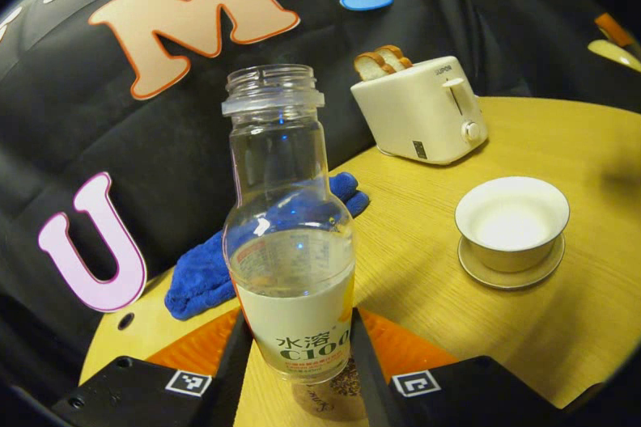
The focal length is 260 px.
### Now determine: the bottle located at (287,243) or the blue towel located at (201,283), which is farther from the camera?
the blue towel

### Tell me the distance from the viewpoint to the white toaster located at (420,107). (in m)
0.281 m

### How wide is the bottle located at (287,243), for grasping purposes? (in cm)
5.0 cm

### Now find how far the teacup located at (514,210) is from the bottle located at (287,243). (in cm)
19.2 cm

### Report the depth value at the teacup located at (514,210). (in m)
0.161 m

